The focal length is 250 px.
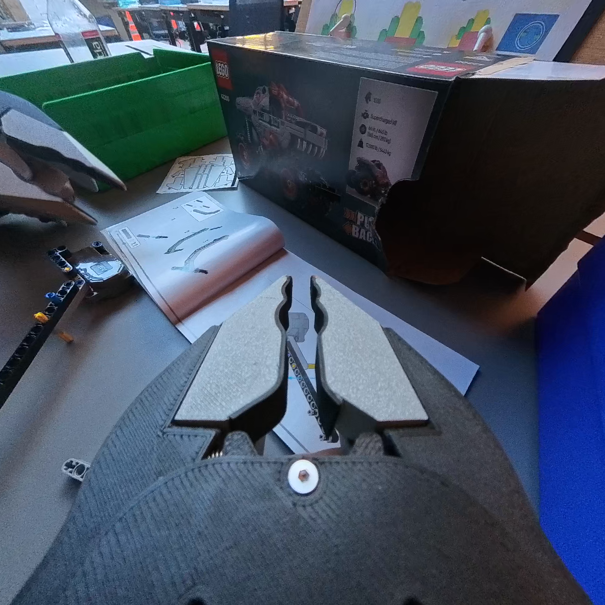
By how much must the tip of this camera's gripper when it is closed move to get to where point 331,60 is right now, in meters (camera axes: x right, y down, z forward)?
(0.021, -0.155, 0.024)

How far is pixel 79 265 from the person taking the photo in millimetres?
218

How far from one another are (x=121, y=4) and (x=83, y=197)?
572.4cm

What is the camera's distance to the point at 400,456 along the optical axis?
0.057 metres

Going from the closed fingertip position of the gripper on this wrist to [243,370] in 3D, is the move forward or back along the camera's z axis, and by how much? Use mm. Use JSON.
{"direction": "back", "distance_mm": 75}

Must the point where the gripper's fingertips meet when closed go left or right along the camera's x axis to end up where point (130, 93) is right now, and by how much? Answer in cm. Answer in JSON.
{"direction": "left", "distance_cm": 21.7}

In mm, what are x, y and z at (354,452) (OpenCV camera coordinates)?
(12, 35, 59)

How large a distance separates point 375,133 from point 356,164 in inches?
1.06

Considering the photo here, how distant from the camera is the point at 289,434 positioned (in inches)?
6.15

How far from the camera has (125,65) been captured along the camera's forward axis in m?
0.454

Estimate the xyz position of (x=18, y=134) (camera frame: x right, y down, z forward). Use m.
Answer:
(-0.236, -0.140, 0.212)

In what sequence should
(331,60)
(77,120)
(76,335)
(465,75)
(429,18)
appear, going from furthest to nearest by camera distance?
(77,120) > (429,18) > (76,335) > (331,60) > (465,75)

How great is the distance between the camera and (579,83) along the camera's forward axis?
4.32 inches

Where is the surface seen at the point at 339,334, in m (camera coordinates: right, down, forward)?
(0.014, 0.012, 0.092)

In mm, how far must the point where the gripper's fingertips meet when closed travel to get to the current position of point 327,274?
91

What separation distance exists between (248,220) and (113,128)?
0.792 feet

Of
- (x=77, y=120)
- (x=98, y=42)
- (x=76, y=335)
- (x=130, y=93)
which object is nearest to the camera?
(x=76, y=335)

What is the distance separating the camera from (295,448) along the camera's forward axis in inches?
5.94

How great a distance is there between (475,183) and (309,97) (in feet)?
0.491

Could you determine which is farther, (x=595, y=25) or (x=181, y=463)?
(x=595, y=25)

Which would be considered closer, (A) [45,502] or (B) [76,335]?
(A) [45,502]

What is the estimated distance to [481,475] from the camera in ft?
0.177

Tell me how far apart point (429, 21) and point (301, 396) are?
36.1 centimetres

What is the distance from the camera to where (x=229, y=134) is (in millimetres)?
316

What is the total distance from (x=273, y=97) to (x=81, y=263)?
223 millimetres

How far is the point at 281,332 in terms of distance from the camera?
9.3 centimetres

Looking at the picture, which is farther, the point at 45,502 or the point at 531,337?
the point at 531,337
